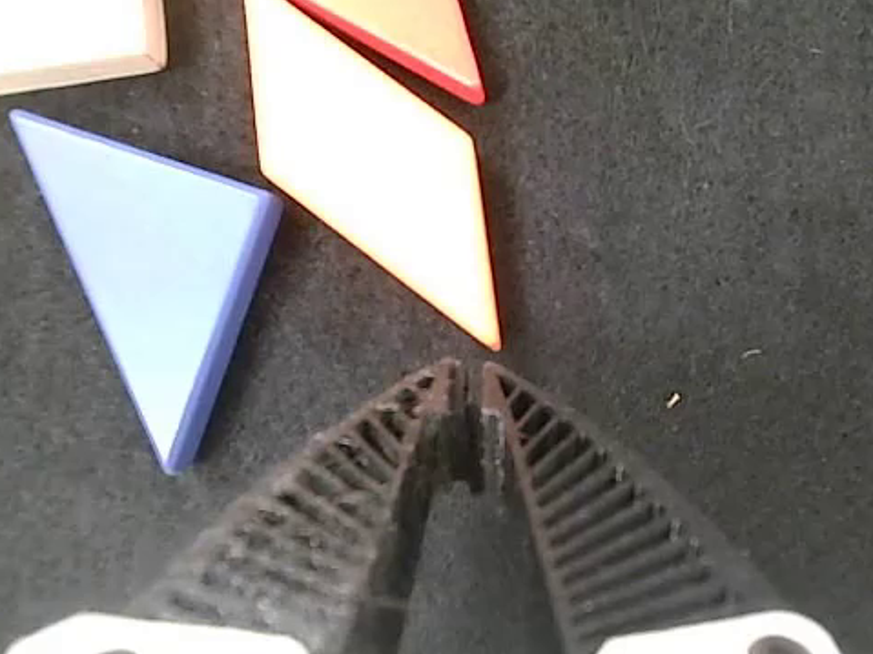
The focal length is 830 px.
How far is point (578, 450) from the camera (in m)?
0.108
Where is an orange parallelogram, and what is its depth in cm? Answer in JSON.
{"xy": [367, 161], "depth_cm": 13.1}
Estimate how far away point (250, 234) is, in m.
0.132
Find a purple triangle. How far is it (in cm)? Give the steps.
Pixel: (159, 257)
Edges: (86, 297), (281, 210)
Span in the image = sqrt((281 - 86)^2 + (297 - 210)^2) = 214 px
Real span: about 3.3 cm
Distance = focal length * real span / span in the image = 830 * 3.3 / 214 = 12.8 cm
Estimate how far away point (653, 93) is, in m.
0.139
